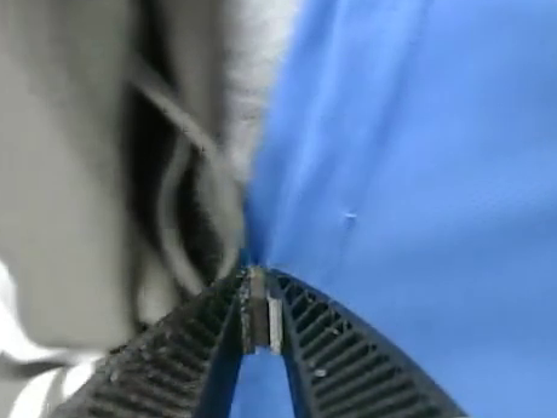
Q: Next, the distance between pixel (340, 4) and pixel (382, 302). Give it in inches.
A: 2.8 inches
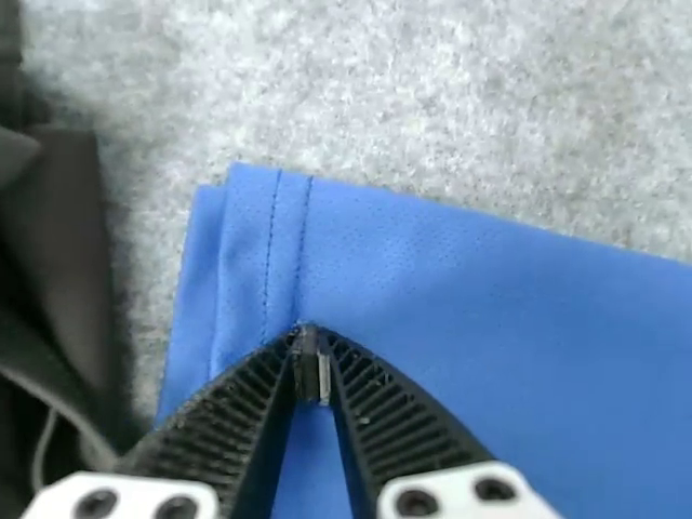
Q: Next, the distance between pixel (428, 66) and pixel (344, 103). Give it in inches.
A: 0.9 inches
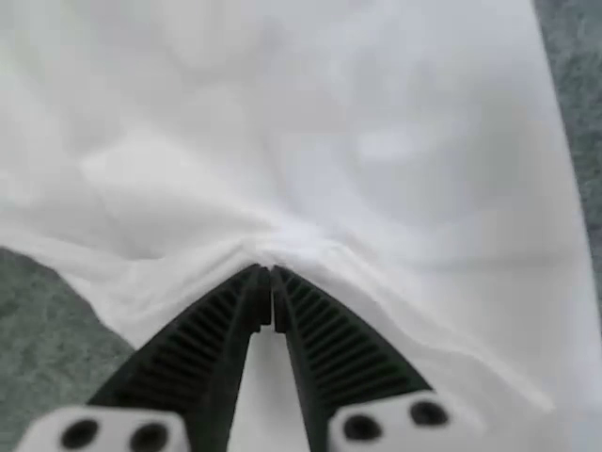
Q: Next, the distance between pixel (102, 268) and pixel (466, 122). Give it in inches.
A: 4.5 inches
